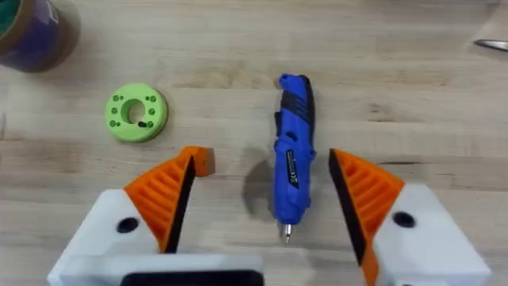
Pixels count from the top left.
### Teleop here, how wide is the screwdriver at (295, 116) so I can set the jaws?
5.1 centimetres

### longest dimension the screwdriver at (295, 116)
19.8 centimetres

